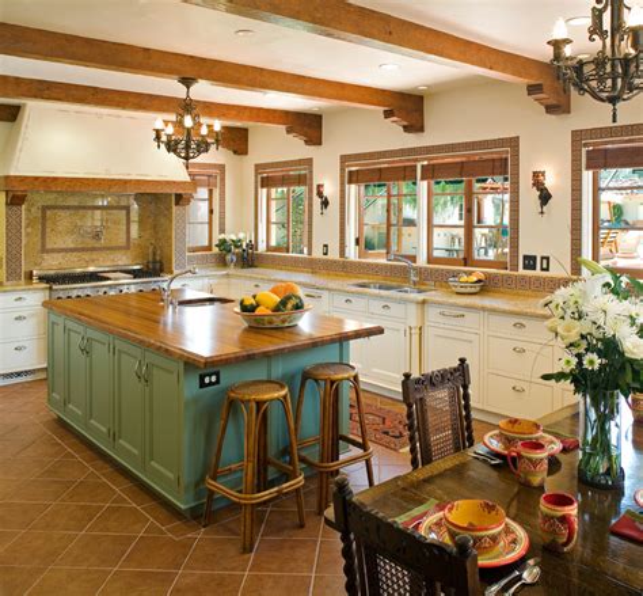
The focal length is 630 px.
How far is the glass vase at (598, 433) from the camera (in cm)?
184.9
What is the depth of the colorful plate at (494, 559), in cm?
152.7
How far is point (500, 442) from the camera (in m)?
2.16
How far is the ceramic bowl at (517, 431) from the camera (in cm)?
216.4
